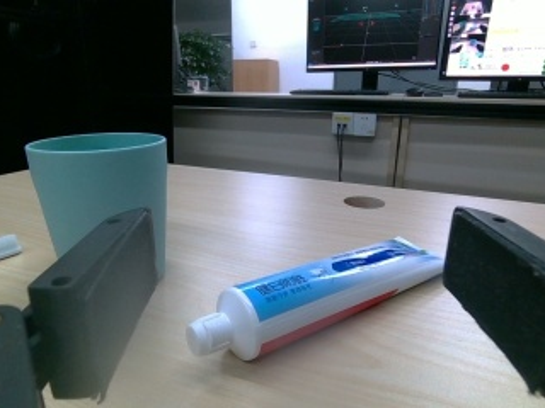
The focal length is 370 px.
Point to a toothpaste tube. Write "not visible" for anything that's not in the picture.
[317, 294]
